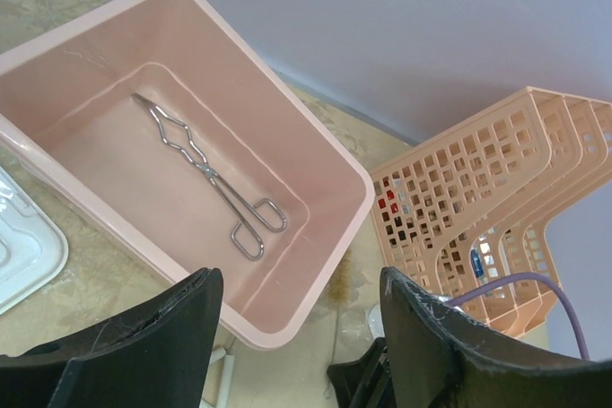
In the camera view, is neither 'the gripper is right of the white lid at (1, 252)' nor 'the white lid is left of the gripper' false?
Answer: Yes
After spinning the image a half circle, would the pink tub at (153, 46) lie right or left of centre?
Answer: Right
